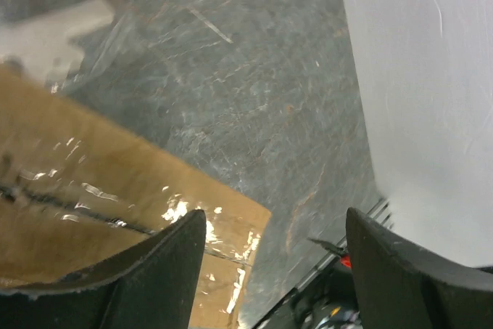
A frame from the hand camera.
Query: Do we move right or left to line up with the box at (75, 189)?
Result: Confirmed: left.
